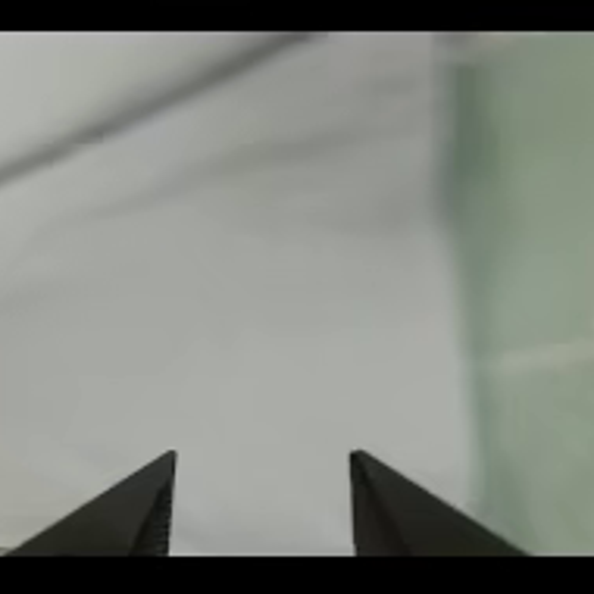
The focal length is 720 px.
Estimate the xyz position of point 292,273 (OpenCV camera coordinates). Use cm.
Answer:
(-0.2, -1.0, 30.6)

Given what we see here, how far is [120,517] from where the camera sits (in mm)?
144

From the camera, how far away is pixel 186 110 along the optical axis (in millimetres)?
319

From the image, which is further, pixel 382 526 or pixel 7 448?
pixel 7 448

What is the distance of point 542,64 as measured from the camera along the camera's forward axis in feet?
0.791

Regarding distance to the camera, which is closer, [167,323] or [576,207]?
[576,207]

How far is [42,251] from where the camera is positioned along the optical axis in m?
0.386

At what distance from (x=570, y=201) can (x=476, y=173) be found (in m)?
0.033

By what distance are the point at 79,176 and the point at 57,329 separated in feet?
0.292

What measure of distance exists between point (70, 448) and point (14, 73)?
0.210 meters

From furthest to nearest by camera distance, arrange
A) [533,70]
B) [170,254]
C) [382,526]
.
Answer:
[170,254]
[533,70]
[382,526]

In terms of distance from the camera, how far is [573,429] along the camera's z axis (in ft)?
0.857

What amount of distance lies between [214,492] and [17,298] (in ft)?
0.528

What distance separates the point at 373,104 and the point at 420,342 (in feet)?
0.303

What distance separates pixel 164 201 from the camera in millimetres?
335

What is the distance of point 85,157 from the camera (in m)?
0.356

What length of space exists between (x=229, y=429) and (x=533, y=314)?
157 millimetres

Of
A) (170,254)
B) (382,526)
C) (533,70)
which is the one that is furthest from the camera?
(170,254)

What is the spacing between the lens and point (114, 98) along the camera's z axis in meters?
0.340

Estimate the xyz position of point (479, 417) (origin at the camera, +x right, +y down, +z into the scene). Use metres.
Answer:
(0.070, 0.046, 0.278)

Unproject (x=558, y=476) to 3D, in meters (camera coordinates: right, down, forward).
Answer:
(0.096, 0.067, 0.268)

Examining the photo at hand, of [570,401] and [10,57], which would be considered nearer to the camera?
[570,401]

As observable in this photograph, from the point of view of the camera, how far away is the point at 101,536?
0.134 meters
